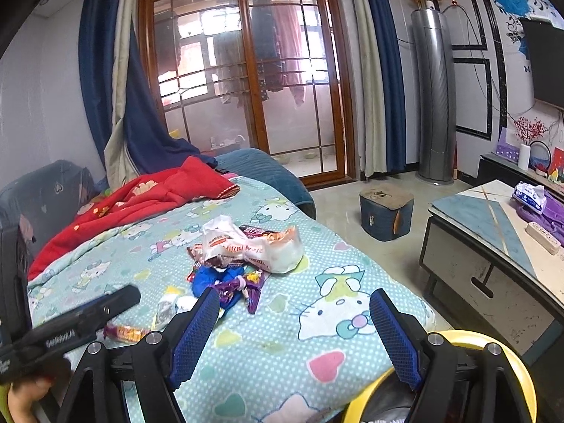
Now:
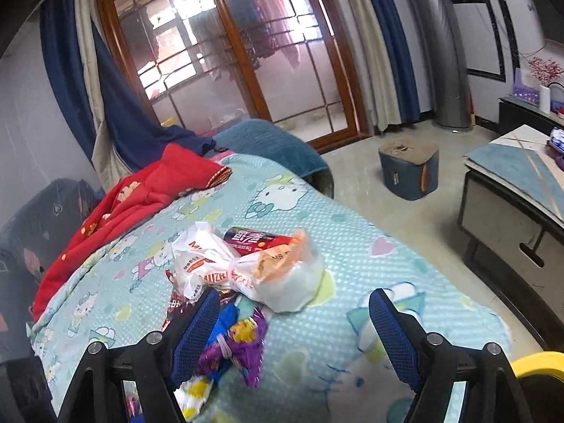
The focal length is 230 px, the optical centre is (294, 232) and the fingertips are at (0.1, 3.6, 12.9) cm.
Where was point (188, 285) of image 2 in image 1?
[208, 256]
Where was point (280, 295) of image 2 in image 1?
[278, 257]
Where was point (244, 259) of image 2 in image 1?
[255, 239]
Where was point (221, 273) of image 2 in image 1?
[238, 246]
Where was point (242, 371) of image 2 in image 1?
[248, 300]
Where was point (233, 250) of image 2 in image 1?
[246, 235]
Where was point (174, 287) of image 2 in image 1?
[195, 258]
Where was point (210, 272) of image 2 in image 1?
[230, 245]
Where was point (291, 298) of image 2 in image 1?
[283, 263]
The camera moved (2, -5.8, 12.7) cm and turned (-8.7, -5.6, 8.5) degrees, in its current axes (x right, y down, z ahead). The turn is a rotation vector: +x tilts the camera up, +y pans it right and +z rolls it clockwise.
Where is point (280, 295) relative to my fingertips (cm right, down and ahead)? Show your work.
In image 1: (278, 257)
Lens distortion: small
Corrected for the turn = (278, 257) rotated by (8.7, 5.6, -8.5) degrees = (302, 222)
Shift in y = 222 - 295 = -73 px
Pixels from centre = 222 - 232 = -10 px
Depth = (focal length * move down - pixels from centre * move ahead) / shift = (230 * (-5.8) - (-10) * 12.7) / (-73) = (-1334 - (-127)) / (-73) = -1207 / (-73) = 16.5 cm
Right of the camera = (x - centre x) * depth / focal length = (280 - 294) * 16.5 / 230 = -1.0 cm
Down from the camera = (y - centre y) * depth / focal length = (295 - 232) * 16.5 / 230 = 4.5 cm
Offset = (right, down, depth) - fingertips = (-1.0, 4.5, 16.5) - (0.1, 3.6, 12.9) = (-1.1, 0.9, 3.6) cm
Is that point where the fingertips would close? no
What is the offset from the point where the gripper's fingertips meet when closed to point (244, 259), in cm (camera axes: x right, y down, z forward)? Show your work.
In image 1: (255, 239)
Lens distortion: small
Corrected for the turn = (255, 239) rotated by (8.7, 5.6, -8.5) degrees = (277, 208)
Shift in y = 208 - 259 = -51 px
Pixels from centre = 208 - 232 = -24 px
Depth = (focal length * move down - pixels from centre * move ahead) / shift = (230 * (-5.8) - (-24) * 12.7) / (-51) = (-1334 - (-304.8)) / (-51) = -1029.2 / (-51) = 20.2 cm
Right of the camera: about -4.5 cm
Down from the camera: about 2.4 cm
Offset = (right, down, depth) - fingertips = (-4.5, 2.4, 20.2) - (0.1, 3.6, 12.9) = (-4.6, -1.2, 7.3) cm
Is that point where the fingertips would close? no
